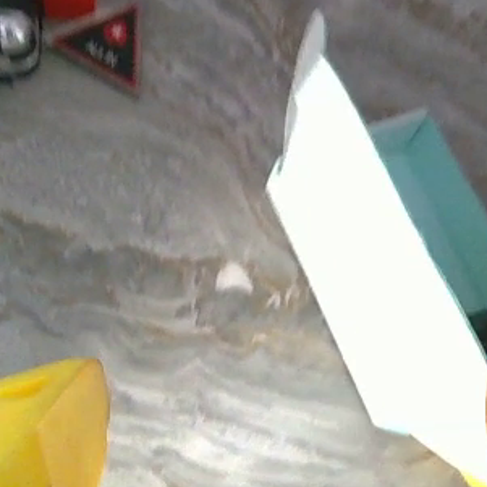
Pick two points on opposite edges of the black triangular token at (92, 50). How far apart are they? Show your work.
Physical size ≈ 4.8 cm
Opposite edges: (57, 50), (139, 50)
Size in the image = 139 − 57 = 82 px
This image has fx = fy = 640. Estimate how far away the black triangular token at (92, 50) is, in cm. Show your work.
Distance from the camera = focal length × physical size / size in the image = 640 × 4.8 / 82 = 37.5 cm
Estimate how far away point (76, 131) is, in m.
0.374
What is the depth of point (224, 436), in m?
0.338
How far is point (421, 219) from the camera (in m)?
0.403
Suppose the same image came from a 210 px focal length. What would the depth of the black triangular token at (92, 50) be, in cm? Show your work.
Distance from the camera = focal length × physical size / size in the image = 210 × 4.8 / 82 = 12.3 cm
